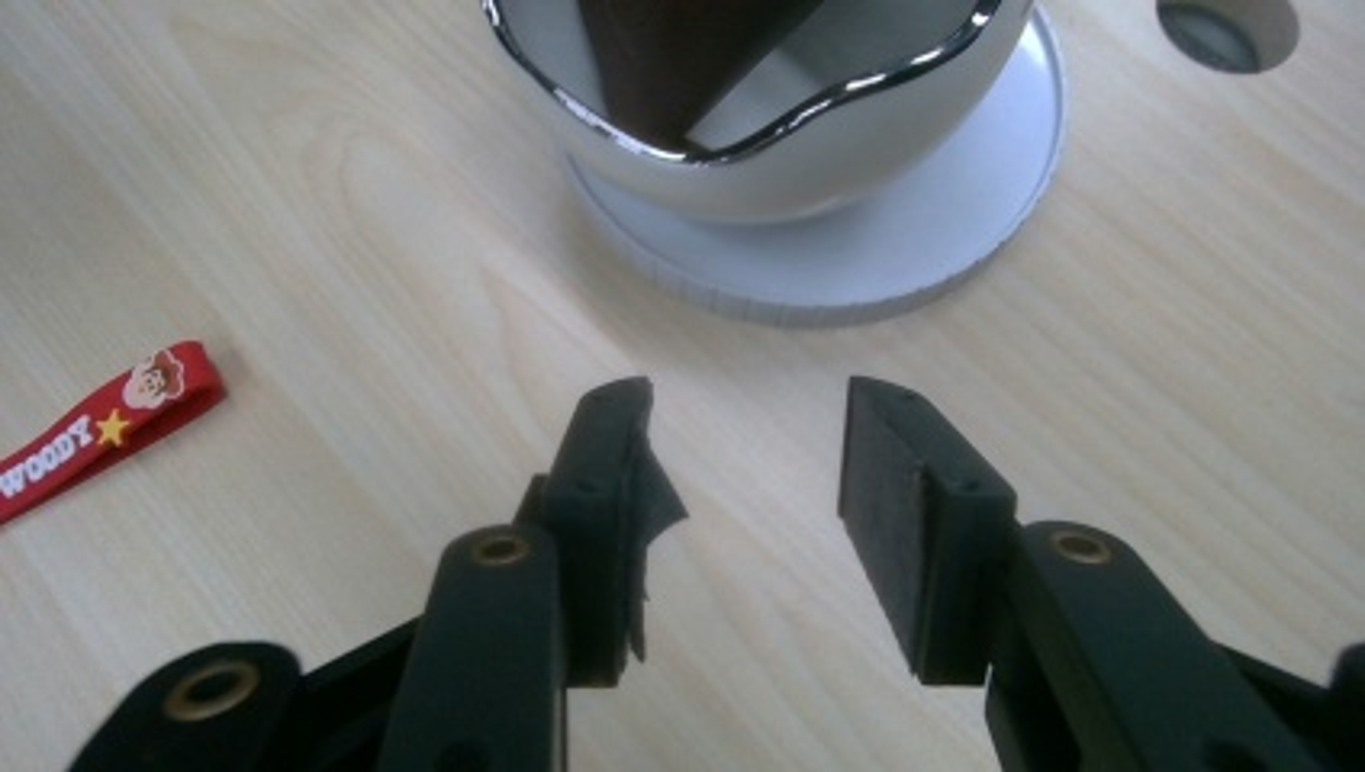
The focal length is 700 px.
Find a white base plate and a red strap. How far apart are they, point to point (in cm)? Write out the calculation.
White base plate: at (845, 265), depth ≈ 20.0 cm
Red strap: at (169, 390), depth ≈ 19.4 cm
Offset in the image plane ≈ 19.3 cm
Depth offset = 20.0 - 19.4 = 0.6 cm
Distance = √(offset in the image plane² + depth offset²) = √(19.3² + 0.6²) = 19.3 cm
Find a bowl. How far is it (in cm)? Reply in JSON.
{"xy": [880, 72], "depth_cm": 13.5}
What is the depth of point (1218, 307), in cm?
21.0
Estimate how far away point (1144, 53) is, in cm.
24.0
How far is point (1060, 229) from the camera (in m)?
0.22
